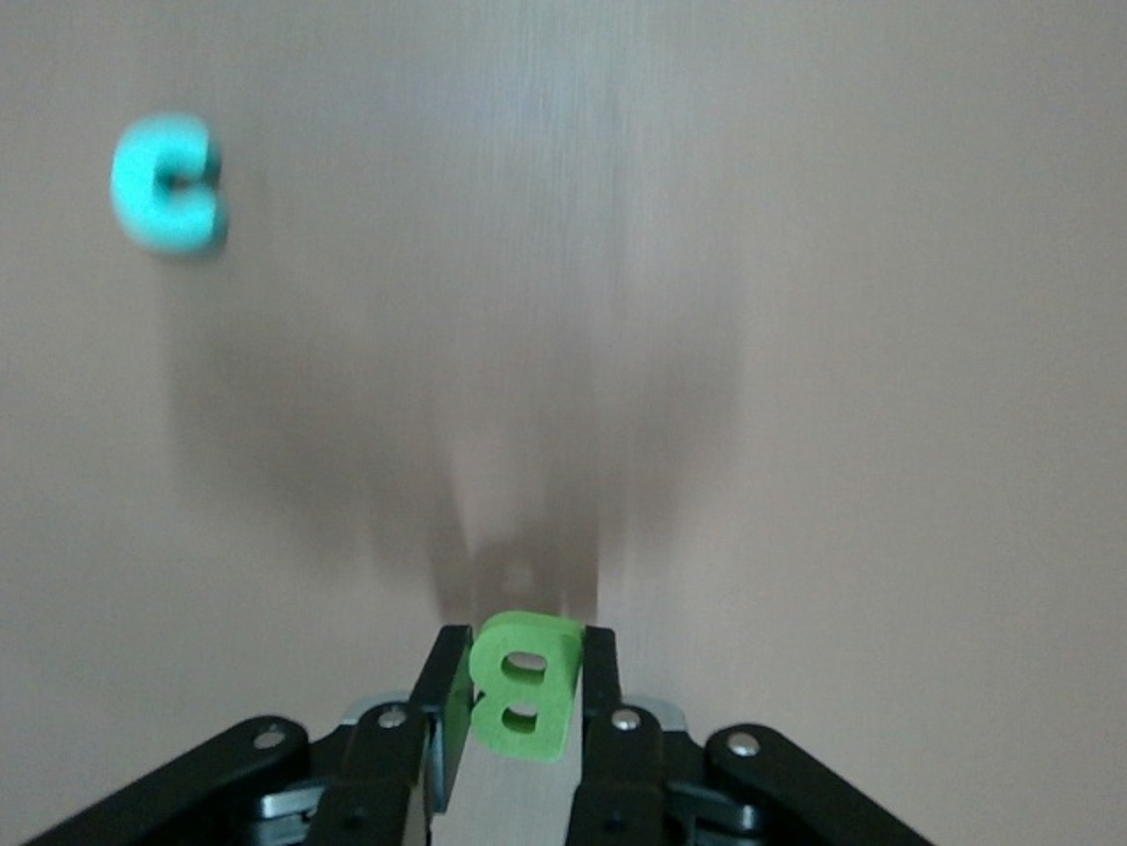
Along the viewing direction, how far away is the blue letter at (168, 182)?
154 millimetres
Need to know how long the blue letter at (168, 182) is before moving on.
31 millimetres
